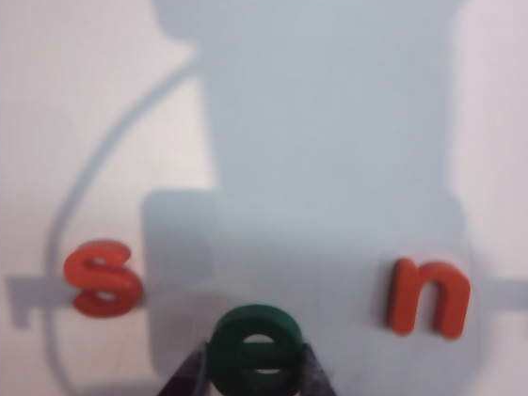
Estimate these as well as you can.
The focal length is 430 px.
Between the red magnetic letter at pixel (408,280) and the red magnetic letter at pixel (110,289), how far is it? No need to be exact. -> 9 cm
